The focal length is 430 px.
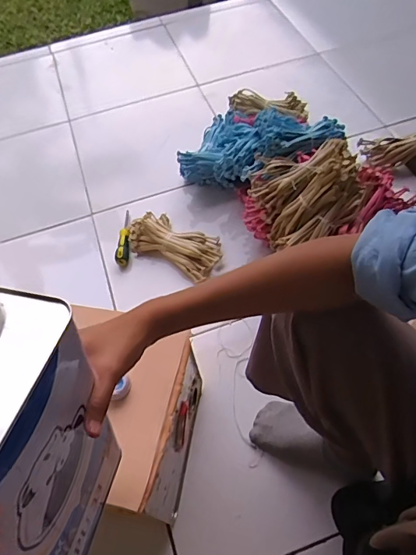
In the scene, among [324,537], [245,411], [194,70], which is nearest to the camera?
[324,537]

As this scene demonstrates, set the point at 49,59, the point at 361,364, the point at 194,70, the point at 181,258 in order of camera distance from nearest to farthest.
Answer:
1. the point at 361,364
2. the point at 181,258
3. the point at 49,59
4. the point at 194,70

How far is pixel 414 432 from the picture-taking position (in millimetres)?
425

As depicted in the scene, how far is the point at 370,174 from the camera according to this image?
82.9 centimetres

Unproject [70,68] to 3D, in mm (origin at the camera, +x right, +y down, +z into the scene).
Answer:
(-466, -708, 1498)

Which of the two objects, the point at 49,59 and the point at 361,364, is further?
the point at 49,59

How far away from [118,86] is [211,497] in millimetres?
1379

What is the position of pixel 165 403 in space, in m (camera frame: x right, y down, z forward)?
(-0.052, 0.154, 0.532)

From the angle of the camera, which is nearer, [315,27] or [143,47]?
[143,47]

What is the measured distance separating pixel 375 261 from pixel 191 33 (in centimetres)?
145.9

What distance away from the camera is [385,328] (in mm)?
409

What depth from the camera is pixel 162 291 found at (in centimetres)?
97.3

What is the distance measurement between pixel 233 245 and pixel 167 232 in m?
0.252

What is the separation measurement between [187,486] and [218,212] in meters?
0.629

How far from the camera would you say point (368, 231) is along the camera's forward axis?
36.4cm

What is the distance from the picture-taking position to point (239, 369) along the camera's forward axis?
0.796 meters

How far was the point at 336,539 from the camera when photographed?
2.059 feet

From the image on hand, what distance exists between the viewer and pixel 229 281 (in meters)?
0.397

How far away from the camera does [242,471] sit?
0.706 meters

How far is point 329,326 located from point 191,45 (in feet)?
4.702

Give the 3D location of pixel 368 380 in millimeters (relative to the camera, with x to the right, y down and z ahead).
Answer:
(161, 102, 429)

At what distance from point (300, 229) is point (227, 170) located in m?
0.225
